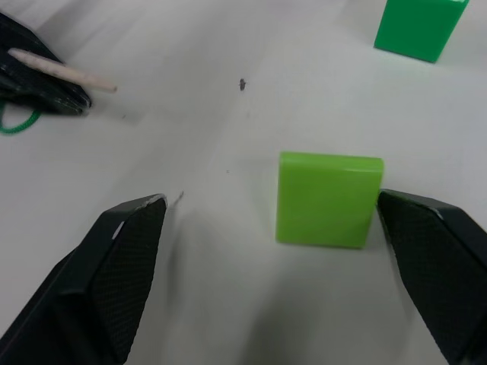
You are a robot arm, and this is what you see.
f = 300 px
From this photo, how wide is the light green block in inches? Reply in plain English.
About 1.1 inches, judging by the image.
